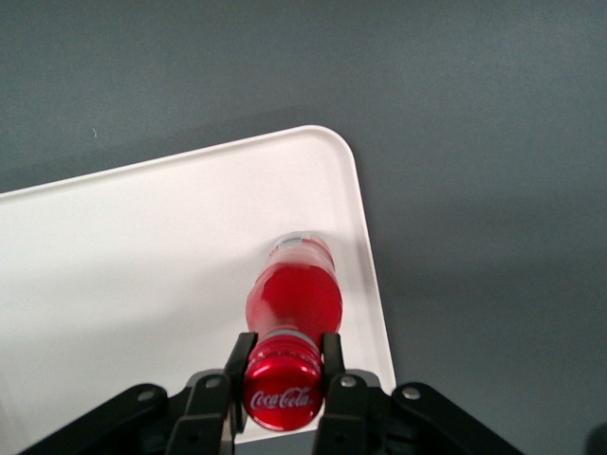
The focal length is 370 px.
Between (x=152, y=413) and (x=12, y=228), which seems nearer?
(x=152, y=413)

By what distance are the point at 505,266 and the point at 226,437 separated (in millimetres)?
259

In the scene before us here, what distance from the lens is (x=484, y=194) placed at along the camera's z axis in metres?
0.275

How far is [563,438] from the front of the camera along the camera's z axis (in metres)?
0.314

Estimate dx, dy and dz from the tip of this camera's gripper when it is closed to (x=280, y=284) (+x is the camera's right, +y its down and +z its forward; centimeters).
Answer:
(-0.3, -2.6, 1.8)

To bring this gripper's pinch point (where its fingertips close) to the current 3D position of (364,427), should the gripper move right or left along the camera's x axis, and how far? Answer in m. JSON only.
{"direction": "right", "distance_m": 0.023}

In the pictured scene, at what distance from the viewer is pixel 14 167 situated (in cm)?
27.8

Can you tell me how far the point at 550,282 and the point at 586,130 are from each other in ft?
0.391

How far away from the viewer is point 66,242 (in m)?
0.287

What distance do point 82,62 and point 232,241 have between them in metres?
0.170

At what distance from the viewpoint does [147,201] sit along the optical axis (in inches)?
11.00

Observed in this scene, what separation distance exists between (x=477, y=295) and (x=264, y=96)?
22.5 cm

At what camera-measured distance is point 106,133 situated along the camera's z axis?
0.272 meters

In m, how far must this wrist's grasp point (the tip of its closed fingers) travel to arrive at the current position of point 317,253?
0.090

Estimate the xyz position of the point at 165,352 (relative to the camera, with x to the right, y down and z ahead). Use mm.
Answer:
(-119, 104, 304)

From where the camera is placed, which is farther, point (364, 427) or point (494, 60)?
point (494, 60)

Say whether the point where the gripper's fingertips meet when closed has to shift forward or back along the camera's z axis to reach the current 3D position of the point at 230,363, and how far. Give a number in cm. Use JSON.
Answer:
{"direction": "back", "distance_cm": 2.9}

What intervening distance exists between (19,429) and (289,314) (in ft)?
1.098

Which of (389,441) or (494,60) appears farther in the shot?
(494,60)

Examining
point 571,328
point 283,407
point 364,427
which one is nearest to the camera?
point 364,427

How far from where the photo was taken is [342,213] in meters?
0.278

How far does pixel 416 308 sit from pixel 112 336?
25.1 cm

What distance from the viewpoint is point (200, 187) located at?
0.908 feet

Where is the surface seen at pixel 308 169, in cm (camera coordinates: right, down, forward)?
(0.1, -4.4, 27.3)

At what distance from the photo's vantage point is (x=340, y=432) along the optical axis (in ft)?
0.259

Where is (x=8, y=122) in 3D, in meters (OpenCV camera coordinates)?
(-0.225, -0.079, 0.272)

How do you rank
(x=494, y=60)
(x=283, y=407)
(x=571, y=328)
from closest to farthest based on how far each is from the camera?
(x=283, y=407), (x=494, y=60), (x=571, y=328)
